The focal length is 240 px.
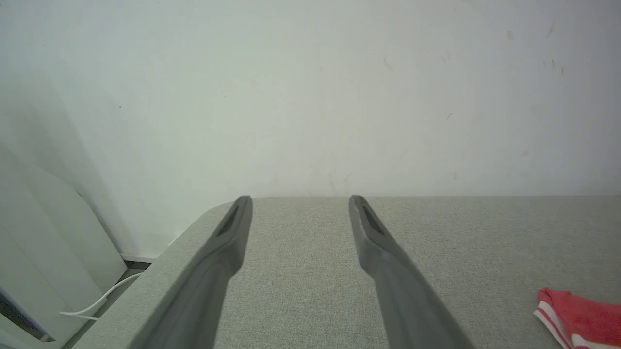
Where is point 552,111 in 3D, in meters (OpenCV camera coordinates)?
(0.425, -0.099, 0.395)

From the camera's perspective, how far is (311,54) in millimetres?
417

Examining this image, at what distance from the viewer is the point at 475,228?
0.298m

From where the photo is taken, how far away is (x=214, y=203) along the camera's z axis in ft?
1.983

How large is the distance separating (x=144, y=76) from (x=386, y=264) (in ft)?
1.942

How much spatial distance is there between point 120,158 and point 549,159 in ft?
3.107

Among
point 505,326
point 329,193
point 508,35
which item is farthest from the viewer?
point 329,193

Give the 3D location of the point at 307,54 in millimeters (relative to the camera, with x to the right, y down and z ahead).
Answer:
(-2, -200, 418)

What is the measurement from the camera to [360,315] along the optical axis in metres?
0.219

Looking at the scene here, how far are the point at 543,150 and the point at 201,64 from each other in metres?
0.667

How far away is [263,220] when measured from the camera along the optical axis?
1.336ft

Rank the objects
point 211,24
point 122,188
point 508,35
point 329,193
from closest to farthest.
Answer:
point 508,35 → point 211,24 → point 329,193 → point 122,188

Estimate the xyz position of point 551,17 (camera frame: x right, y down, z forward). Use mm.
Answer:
(371, -231, 337)

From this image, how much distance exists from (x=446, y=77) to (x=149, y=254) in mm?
923

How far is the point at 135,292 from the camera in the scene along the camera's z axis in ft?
0.975

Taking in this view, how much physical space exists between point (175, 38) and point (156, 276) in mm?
415

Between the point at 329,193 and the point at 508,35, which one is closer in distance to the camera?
the point at 508,35

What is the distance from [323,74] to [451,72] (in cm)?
21.7

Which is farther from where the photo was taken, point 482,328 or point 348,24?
point 348,24

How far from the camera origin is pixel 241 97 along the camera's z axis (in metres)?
0.471

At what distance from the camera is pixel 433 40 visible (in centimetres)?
37.8

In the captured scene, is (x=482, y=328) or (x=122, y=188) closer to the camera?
(x=482, y=328)

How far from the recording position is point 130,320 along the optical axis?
25.4 cm
